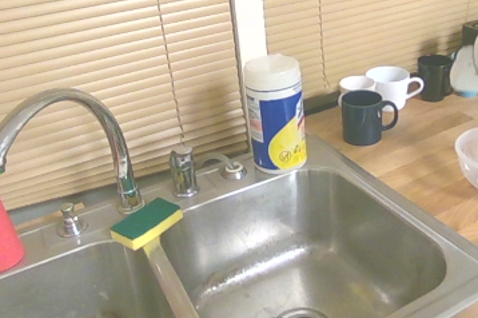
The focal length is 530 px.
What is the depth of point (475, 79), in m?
0.843
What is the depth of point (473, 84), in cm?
85.3
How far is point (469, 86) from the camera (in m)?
0.856
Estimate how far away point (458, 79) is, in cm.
84.9
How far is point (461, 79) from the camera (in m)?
0.848
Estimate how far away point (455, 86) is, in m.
0.860
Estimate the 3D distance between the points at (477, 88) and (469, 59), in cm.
6.7
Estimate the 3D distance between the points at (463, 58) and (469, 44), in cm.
2.3
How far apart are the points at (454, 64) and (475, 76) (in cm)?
3.8
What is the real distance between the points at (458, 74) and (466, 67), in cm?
1.8
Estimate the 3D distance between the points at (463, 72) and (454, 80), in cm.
2.2
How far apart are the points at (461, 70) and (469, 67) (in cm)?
1.3
